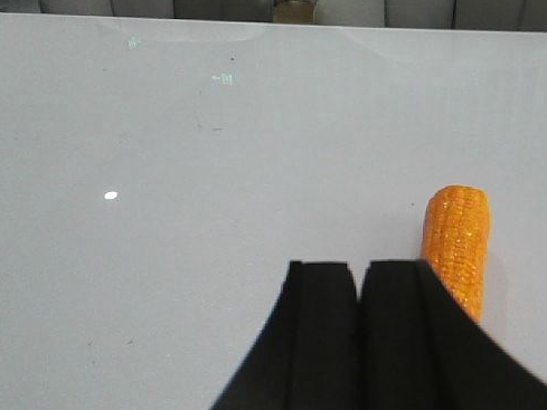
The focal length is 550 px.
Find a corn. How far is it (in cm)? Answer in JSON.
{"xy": [456, 228], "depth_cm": 34.7}
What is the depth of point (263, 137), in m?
0.550
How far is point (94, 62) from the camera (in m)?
0.757
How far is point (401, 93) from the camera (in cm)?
64.7
